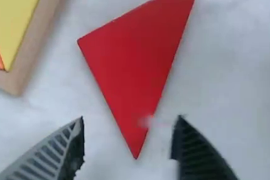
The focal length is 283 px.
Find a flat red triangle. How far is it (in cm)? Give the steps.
Location: (142, 52)
Edge pixels: (82, 36), (171, 67)
Apparent size = √((171 − 82)² + (67 − 36)²) = 94 px
Actual size ≈ 4.9 cm
Distance = focal length × actual size ÷ apparent size = 283 × 4.9 ÷ 94 = 14.8 cm
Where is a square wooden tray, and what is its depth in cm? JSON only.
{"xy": [39, 20], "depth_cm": 15.6}
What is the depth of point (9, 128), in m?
0.164
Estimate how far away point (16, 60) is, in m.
0.158
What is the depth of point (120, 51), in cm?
14.8
